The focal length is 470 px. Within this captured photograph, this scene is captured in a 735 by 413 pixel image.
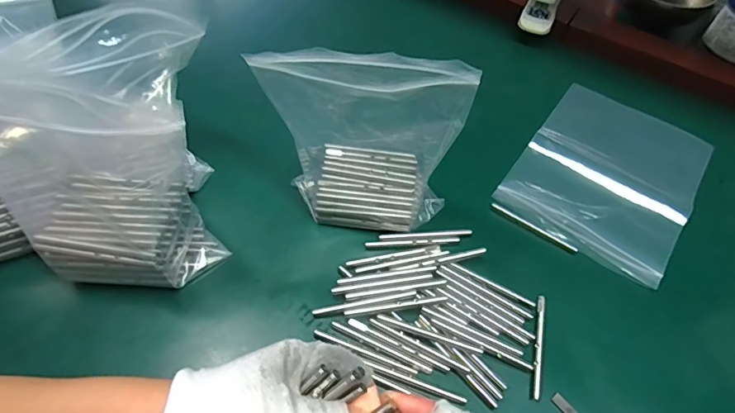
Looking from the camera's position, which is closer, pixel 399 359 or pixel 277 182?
pixel 399 359

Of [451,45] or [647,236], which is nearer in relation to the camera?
[647,236]

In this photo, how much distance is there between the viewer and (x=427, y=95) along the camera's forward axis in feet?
0.975

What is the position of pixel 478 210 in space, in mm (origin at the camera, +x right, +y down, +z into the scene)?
(97, 3, 408)

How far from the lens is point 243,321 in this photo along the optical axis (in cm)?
34.7

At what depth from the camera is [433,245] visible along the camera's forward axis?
38.6 centimetres

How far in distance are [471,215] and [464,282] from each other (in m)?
0.065

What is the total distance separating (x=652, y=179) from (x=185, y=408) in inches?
16.93

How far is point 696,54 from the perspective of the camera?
54.0 cm

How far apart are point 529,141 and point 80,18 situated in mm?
380

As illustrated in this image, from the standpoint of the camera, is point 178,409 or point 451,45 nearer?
point 178,409

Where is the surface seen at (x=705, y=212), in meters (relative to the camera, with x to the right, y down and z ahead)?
(0.300, 0.006, 0.416)

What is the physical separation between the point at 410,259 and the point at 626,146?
260 millimetres

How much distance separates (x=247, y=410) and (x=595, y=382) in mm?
244

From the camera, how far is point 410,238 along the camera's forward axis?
38.8 centimetres

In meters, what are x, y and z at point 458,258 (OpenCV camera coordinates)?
(0.073, 0.041, 0.376)

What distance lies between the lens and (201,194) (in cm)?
41.2

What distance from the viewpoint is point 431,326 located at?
1.128 feet

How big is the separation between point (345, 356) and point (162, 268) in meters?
0.150

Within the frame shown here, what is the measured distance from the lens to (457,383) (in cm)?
32.7

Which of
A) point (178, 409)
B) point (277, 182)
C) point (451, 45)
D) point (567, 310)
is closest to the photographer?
point (178, 409)

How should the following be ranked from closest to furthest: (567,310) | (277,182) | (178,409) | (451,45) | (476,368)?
1. (178,409)
2. (476,368)
3. (567,310)
4. (277,182)
5. (451,45)

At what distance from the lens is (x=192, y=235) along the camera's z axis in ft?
1.218
